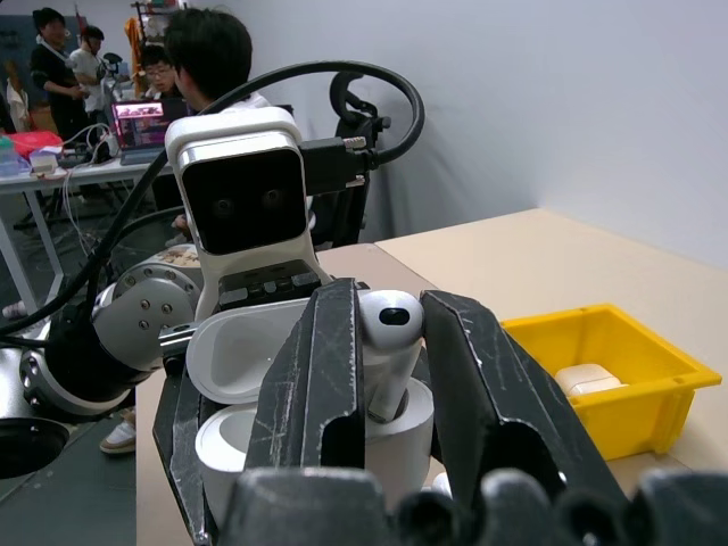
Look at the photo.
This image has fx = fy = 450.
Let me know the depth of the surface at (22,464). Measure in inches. 10.4in
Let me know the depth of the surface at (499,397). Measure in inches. 2.4in
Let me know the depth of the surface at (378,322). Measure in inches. 3.6in
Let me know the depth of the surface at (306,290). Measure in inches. 6.5in
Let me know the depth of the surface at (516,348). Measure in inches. 2.8in
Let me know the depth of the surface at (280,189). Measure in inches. 5.9in
